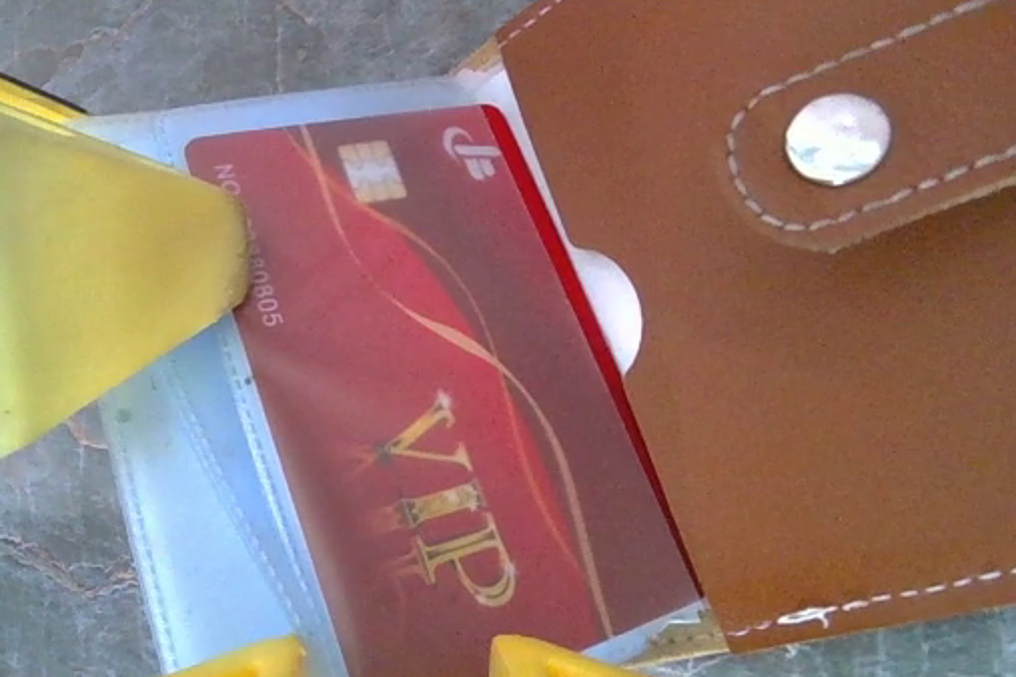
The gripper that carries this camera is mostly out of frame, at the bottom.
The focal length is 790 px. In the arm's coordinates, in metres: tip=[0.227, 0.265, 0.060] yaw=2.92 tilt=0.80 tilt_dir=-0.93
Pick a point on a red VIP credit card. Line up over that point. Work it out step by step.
Red VIP credit card: pixel (475, 497)
Where the gripper would land: (404, 674)
Gap right in the picture ~ 0.001 m
Gap up in the picture ~ 0.020 m
Picture right, in the arm's axes = (cos(yaw), sin(yaw)) = (cos(2.92), sin(2.92)) = (-0.976, 0.220)
Picture up, in the arm's axes = (-sin(yaw), cos(yaw)) = (-0.220, -0.976)
Move = gap right * picture right + gap up * picture up = 0.001 * (-0.976, 0.220) + 0.020 * (-0.220, -0.976) = (-0.005, -0.019) m
Goal = tip + move = (0.227, 0.265) + (-0.005, -0.019) = (0.222, 0.246) m
Length of the move = sqrt((-0.005)**2 + (-0.019)**2) = 0.01965 m
Already lined up (within 0.02 m)? 0.01965 < 0.02, so yes
